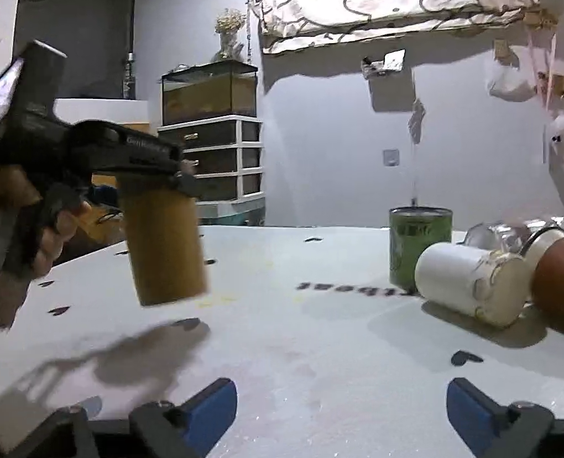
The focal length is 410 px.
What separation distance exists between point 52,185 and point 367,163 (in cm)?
120.3

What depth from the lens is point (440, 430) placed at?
195 mm

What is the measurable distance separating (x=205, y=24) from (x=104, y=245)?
0.949 m

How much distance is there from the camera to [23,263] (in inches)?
9.15

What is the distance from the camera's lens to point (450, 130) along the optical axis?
121.5cm

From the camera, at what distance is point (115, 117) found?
5.061ft

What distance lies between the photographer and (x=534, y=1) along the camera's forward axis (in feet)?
3.098

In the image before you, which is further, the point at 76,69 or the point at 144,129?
the point at 144,129

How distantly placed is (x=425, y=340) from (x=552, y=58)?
1180 mm

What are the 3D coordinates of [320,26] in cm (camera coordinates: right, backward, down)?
(10.7, -128.4, -69.6)

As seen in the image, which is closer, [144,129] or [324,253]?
[324,253]

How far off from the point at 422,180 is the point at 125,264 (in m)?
0.983

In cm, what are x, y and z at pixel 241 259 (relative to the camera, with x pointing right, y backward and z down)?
(-6.0, -61.1, 4.5)

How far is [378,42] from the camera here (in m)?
1.246

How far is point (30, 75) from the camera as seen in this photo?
22.6cm

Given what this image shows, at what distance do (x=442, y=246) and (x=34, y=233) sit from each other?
340 mm

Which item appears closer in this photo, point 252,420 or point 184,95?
point 252,420

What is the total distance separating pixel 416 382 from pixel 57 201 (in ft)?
0.902

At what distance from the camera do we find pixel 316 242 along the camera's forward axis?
2.225ft

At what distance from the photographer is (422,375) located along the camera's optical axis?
0.255 meters

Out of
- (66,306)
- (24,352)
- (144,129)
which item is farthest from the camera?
(144,129)

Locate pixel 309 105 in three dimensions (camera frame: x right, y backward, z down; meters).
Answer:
(0.086, -1.401, -0.434)

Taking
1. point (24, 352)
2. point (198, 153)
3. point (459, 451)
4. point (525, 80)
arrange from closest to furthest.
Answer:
point (459, 451)
point (24, 352)
point (525, 80)
point (198, 153)
